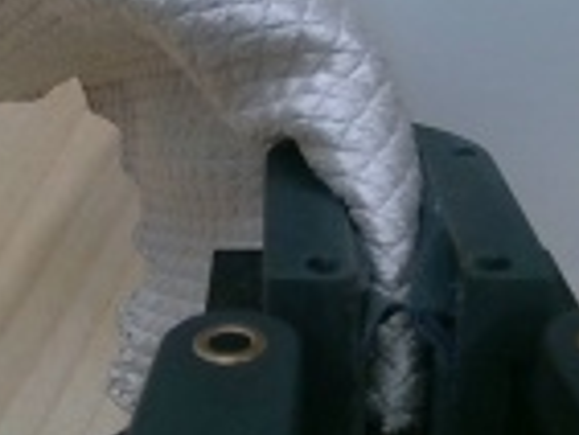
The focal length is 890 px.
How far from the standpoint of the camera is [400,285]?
88 mm

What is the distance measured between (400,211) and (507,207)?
10mm

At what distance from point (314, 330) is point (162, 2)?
3.4 centimetres

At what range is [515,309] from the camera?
0.08 metres

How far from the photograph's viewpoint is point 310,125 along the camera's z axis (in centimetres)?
8.8

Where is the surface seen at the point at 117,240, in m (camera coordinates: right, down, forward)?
(-0.040, 0.005, 0.204)

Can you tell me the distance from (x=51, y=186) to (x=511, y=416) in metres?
0.16

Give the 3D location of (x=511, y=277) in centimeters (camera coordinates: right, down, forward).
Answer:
(1.9, 0.5, 7.6)

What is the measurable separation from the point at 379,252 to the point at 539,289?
0.70 inches

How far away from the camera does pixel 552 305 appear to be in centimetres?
7.7

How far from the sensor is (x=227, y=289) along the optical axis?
89 mm

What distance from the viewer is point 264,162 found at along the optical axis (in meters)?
0.10

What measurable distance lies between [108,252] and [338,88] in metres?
0.13

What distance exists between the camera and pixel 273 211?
8.6 centimetres

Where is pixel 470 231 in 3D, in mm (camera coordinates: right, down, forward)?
(17, 1, 82)

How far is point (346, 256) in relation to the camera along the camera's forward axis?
8.0cm

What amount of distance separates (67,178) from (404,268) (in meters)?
0.14

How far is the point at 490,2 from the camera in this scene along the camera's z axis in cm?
8.3
